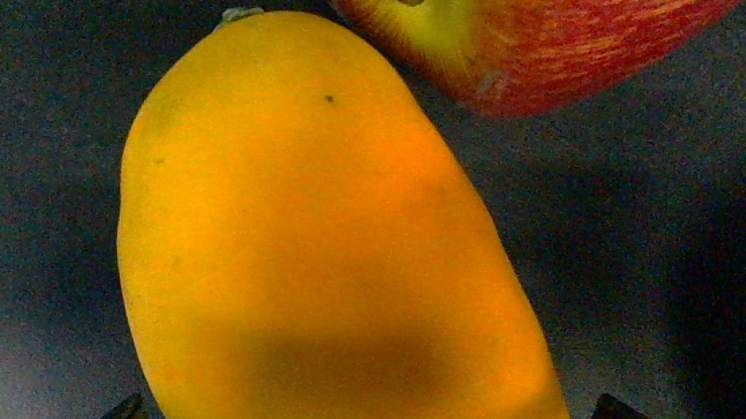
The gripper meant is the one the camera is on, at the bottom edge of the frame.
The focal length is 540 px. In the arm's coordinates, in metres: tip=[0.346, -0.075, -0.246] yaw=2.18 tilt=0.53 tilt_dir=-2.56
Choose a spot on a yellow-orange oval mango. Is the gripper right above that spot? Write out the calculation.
Yellow-orange oval mango: at (342, 297)
Spot straight below the gripper: (357, 408)
Offset right in the image ~ -0.005 m
Offset up in the image ~ 0.021 m
Image right, in the arm's axes = (cos(yaw), sin(yaw)) = (cos(2.18), sin(2.18)) = (-0.572, 0.820)
Image up, in the arm's axes = (-sin(yaw), cos(yaw)) = (-0.820, -0.572)
Move = offset right * image right + offset up * image up = -0.005 * (-0.572, 0.820) + 0.021 * (-0.820, -0.572) = (-0.014, -0.016) m
Goal = tip + move = (0.346, -0.075) + (-0.014, -0.016) = (0.332, -0.091) m
Length of the move = sqrt((-0.014)**2 + (-0.016)**2) = 0.021 m
Lined up (within 0.02 m)? 0.021 >= 0.02, so no
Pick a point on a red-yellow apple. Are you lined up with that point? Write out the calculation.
Red-yellow apple: at (544, 27)
Spot straight below the gripper: (357, 408)
Offset right in the image ~ 0.019 m
Offset up in the image ~ 0.056 m
Image right, in the arm's axes = (cos(yaw), sin(yaw)) = (cos(2.18), sin(2.18)) = (-0.572, 0.820)
Image up, in the arm's axes = (-sin(yaw), cos(yaw)) = (-0.820, -0.572)
Move = offset right * image right + offset up * image up = 0.019 * (-0.572, 0.820) + 0.056 * (-0.820, -0.572) = (-0.057, -0.016) m
Goal = tip + move = (0.346, -0.075) + (-0.057, -0.016) = (0.289, -0.091) m
Length of the move = sqrt((-0.057)**2 + (-0.016)**2) = 0.059 m
Lined up (within 0.02 m)? 0.059 >= 0.02, so no
